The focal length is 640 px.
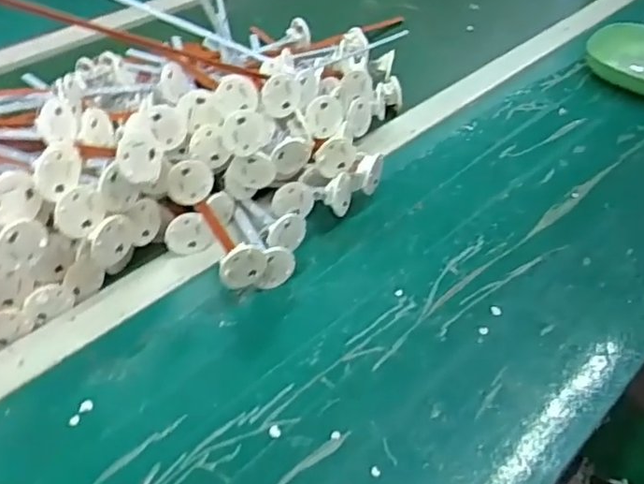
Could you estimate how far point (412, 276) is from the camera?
21.31 inches

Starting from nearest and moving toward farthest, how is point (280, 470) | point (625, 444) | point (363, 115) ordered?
point (280, 470) < point (363, 115) < point (625, 444)

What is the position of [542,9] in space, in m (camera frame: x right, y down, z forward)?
(0.305, -0.321, 0.899)

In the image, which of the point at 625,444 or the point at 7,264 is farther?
the point at 625,444

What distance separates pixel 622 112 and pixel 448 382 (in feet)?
1.376

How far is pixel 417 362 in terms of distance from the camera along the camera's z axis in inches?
19.05

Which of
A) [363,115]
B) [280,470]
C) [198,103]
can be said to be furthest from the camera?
[363,115]

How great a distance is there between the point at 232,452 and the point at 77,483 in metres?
0.099

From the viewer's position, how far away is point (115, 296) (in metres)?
0.509

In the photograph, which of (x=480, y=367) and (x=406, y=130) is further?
(x=406, y=130)

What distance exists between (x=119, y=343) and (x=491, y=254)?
0.319 meters

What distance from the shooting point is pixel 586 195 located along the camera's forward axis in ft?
2.048

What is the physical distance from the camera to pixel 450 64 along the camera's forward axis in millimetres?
793

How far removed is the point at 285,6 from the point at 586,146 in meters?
0.457

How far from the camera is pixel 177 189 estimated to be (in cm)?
53.6

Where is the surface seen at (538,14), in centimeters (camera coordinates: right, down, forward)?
(29.7, -31.1, 88.9)

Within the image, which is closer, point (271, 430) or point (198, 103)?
point (271, 430)

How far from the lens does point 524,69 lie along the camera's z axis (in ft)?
2.528

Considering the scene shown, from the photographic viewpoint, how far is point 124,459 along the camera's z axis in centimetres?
41.6

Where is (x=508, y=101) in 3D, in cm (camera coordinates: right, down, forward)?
(21.0, -15.8, 72.8)

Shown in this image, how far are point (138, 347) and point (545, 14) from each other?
2.358ft

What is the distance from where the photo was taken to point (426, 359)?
48.5 cm

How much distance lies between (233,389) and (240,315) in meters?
0.067
